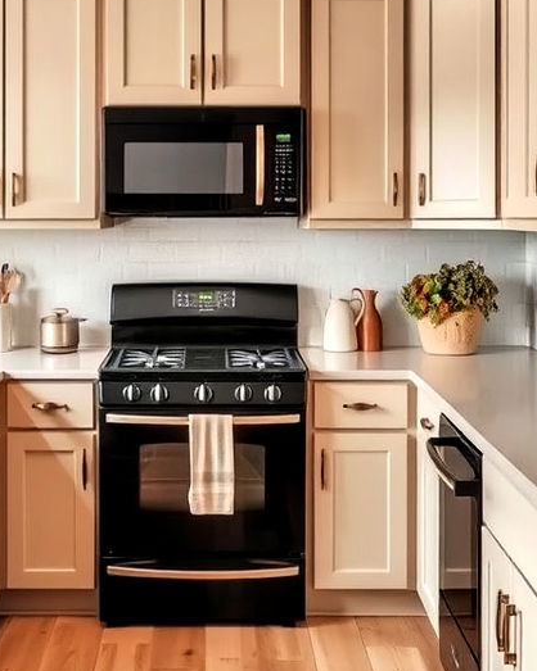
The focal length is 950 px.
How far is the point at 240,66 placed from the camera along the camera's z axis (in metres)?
3.30

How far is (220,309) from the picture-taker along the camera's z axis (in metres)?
3.70

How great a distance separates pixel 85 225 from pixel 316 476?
3.94 ft

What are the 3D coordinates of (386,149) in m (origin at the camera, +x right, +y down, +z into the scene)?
(0.42, -0.67, 3.40)

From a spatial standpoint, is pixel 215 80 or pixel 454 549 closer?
pixel 454 549

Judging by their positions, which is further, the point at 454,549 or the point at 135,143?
the point at 135,143

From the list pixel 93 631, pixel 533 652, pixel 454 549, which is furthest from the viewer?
pixel 93 631

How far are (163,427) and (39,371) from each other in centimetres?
46

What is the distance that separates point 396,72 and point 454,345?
1009mm

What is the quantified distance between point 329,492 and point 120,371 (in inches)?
32.5

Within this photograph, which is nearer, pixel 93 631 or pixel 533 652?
pixel 533 652

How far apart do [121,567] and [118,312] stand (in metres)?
0.98

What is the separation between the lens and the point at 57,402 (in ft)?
10.5

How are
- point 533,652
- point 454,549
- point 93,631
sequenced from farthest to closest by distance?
point 93,631 > point 454,549 > point 533,652

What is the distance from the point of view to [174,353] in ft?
11.3

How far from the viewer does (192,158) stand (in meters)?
3.31

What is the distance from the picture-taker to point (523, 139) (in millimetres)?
3004

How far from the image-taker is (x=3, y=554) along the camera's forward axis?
3250mm

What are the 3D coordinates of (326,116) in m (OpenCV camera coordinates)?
(0.21, -0.79, 3.38)

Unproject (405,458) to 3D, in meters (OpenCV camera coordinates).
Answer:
(0.46, 0.42, 3.30)

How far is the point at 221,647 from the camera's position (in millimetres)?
3139

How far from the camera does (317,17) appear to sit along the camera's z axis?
3343 millimetres

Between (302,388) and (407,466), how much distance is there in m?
0.46
